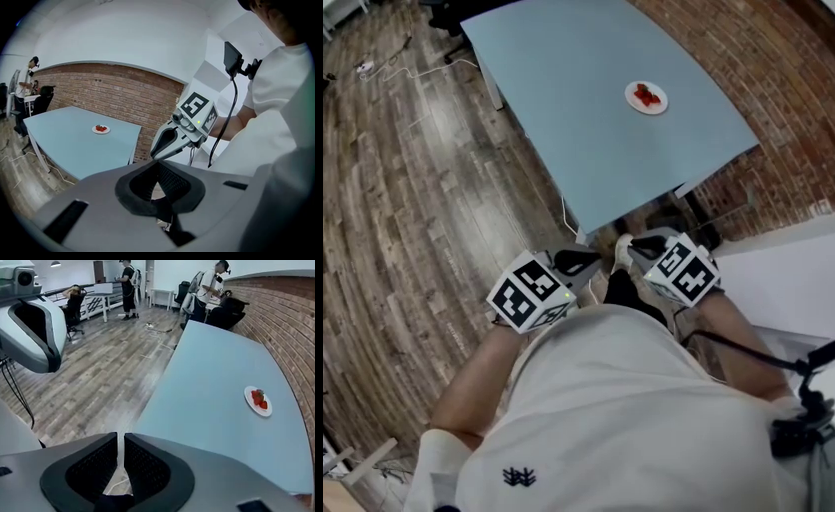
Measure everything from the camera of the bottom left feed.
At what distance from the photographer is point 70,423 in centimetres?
96.5

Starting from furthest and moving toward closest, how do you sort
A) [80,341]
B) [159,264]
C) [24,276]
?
[159,264]
[80,341]
[24,276]

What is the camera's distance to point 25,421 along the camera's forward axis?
79.9cm

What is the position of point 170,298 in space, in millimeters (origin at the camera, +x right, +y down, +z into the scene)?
(615, -2948, 3697)

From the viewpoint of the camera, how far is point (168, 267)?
303.3 cm

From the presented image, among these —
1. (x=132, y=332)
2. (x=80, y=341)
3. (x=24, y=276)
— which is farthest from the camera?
(x=132, y=332)

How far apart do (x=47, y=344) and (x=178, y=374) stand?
1.557 feet

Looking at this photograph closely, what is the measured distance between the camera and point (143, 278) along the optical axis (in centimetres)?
344.5

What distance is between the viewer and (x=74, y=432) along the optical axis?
928mm

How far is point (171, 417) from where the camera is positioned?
378mm

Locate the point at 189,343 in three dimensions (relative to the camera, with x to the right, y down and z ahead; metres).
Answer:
(0.197, -0.247, 0.722)

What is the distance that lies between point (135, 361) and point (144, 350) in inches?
14.36

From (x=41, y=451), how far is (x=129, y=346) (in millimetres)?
2112

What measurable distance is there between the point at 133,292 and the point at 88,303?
4.433 feet

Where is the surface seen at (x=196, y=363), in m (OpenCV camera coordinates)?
(0.186, -0.102, 0.586)

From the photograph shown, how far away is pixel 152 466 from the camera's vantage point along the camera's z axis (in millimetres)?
76

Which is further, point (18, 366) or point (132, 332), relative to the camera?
point (132, 332)

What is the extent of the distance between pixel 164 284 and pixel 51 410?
15.566ft

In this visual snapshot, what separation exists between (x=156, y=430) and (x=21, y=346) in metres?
0.342

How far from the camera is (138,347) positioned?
2008mm

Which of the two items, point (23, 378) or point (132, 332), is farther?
point (132, 332)

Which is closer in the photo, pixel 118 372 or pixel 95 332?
pixel 118 372

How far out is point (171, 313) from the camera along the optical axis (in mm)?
3600
